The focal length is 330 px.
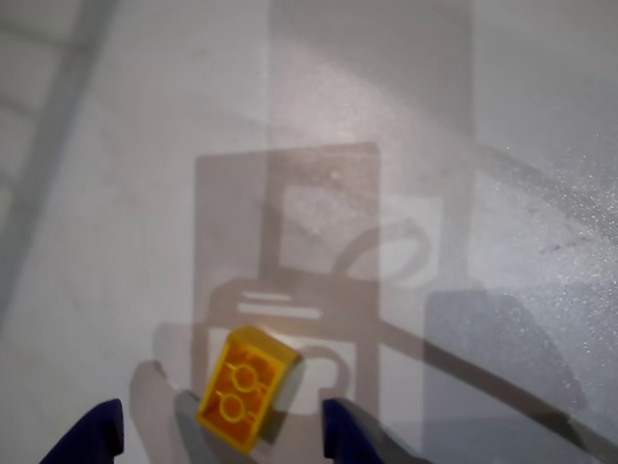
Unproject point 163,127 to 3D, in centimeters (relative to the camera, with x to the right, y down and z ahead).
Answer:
(-4.5, -3.5, 10.6)

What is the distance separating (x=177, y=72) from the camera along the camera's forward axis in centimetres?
10.4

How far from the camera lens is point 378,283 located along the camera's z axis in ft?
0.282

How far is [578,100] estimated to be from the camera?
7.0cm

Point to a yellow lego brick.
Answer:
(247,390)

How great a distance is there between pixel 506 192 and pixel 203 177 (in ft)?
0.267

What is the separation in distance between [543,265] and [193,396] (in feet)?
0.332

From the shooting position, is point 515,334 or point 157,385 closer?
point 515,334

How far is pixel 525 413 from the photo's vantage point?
3.00 inches

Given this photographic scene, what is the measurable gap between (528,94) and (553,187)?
0.021 meters

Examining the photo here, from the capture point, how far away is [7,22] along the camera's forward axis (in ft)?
0.422

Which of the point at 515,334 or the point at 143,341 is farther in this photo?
the point at 143,341

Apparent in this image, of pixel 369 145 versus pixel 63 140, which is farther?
pixel 63 140

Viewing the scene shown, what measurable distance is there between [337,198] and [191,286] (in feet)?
0.172

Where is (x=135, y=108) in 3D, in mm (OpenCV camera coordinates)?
(-56, -42, 110)

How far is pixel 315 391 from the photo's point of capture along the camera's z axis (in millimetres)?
91

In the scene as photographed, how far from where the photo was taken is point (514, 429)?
0.077 m

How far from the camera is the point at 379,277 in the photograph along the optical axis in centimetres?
8.6
